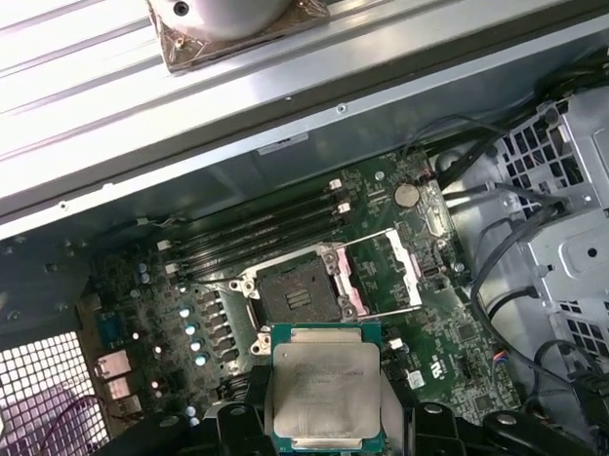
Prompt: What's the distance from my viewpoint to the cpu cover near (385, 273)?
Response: 0.321 metres

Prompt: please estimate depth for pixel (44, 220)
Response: 0.180 metres

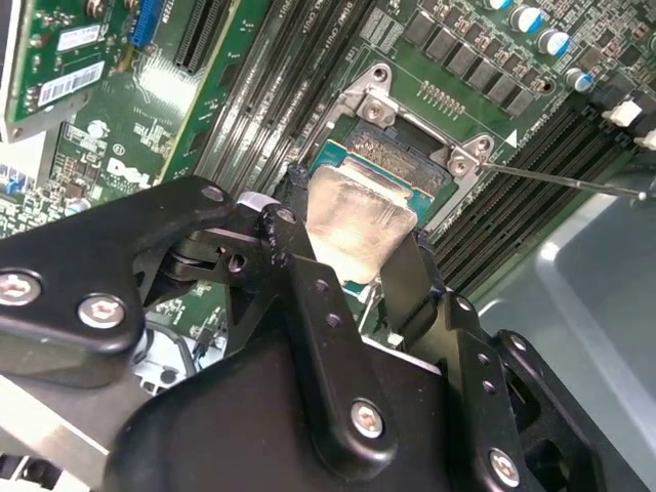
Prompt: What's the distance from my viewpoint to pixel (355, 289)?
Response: 0.167 metres

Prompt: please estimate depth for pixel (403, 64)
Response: 0.160 metres

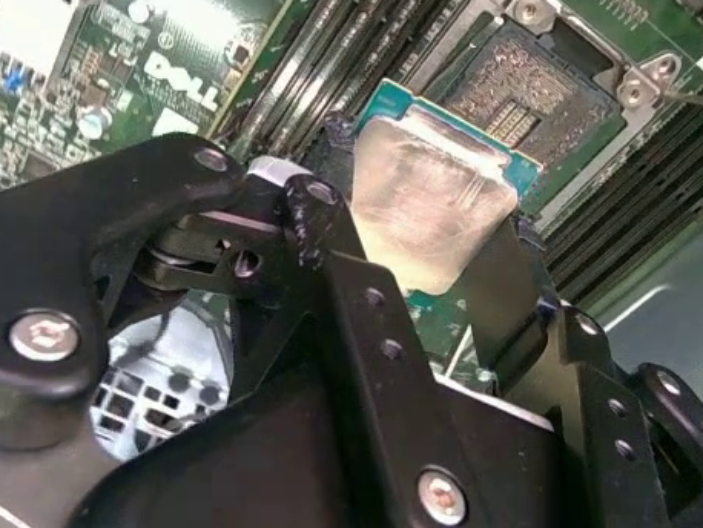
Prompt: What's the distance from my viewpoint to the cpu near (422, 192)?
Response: 0.143 metres

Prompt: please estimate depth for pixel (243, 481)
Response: 0.062 metres

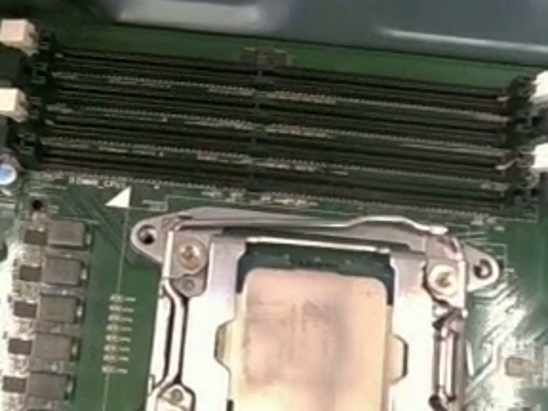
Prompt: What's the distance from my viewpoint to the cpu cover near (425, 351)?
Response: 0.203 metres

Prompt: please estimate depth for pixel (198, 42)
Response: 0.224 metres

